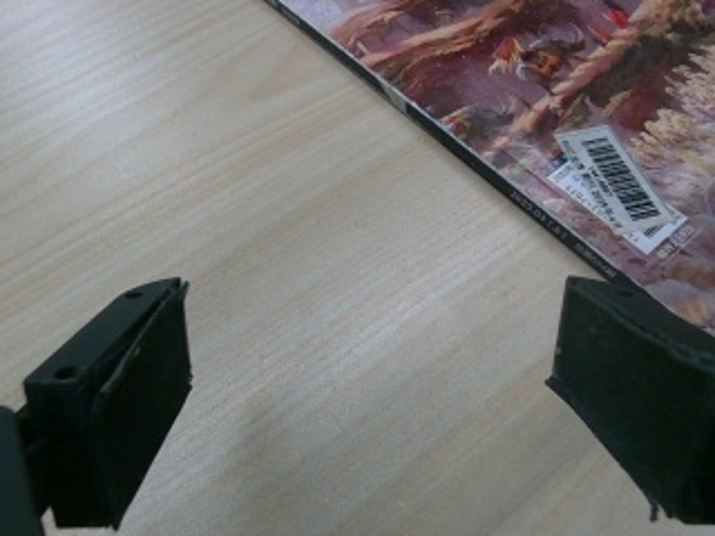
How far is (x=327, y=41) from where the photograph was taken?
187mm

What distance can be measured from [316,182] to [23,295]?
0.097 m

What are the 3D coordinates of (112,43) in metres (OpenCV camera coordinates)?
(-0.103, -0.094, 0.198)

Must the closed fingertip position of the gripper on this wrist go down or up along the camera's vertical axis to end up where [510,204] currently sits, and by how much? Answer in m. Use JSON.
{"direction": "up", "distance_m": 0.028}

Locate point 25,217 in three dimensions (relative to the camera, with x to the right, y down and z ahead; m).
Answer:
(-0.111, -0.017, 0.156)

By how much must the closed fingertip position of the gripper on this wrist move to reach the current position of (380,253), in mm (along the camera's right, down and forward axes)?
(3, -12, 34)

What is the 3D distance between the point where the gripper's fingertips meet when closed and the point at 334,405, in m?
0.033

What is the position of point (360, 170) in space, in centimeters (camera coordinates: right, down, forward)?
(0.1, -3.3, 16.3)

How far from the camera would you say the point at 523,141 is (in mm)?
159

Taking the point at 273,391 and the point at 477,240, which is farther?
the point at 477,240

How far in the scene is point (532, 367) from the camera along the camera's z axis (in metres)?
0.132

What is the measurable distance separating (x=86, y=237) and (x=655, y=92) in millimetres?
196

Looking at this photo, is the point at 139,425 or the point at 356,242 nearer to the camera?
the point at 139,425

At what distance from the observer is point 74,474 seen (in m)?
0.063

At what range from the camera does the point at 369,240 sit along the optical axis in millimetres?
151

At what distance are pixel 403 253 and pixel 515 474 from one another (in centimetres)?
6.7

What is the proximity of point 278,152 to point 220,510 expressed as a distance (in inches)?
4.40

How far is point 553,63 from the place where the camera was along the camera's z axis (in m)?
0.176

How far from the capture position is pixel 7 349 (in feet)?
0.441

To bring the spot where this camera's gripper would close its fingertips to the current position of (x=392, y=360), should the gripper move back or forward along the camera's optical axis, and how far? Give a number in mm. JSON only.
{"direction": "forward", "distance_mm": 19}

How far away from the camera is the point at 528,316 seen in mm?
138

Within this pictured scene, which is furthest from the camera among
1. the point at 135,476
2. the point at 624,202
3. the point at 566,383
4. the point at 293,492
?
the point at 624,202

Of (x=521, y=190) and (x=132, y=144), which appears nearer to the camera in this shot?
(x=521, y=190)

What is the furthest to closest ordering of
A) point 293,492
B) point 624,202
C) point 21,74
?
point 21,74
point 624,202
point 293,492

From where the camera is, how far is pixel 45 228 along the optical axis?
15.4 cm

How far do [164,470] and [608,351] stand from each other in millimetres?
105

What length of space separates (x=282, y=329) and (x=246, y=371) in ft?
0.050
